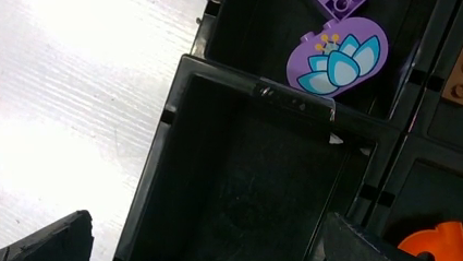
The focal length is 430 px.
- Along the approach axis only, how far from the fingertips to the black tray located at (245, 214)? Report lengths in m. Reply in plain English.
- Along where the gripper points, the separation between its tips and the black tray located at (245, 214) is 0.091 m.
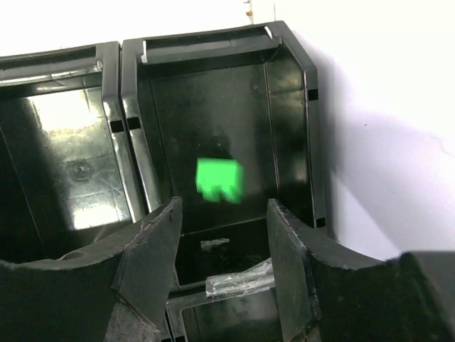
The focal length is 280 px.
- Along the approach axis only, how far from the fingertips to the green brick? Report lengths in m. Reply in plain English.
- Along where the gripper points, the separation between its tips and the green brick is 0.075 m.
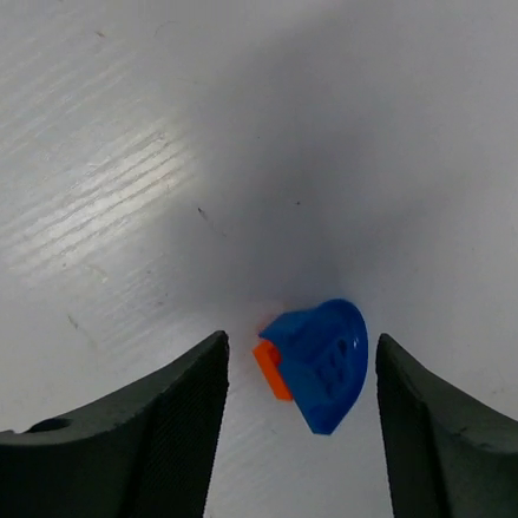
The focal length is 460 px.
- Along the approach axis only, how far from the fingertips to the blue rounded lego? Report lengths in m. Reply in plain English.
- Along where the gripper points, the separation between its tips and the blue rounded lego is 0.006 m.
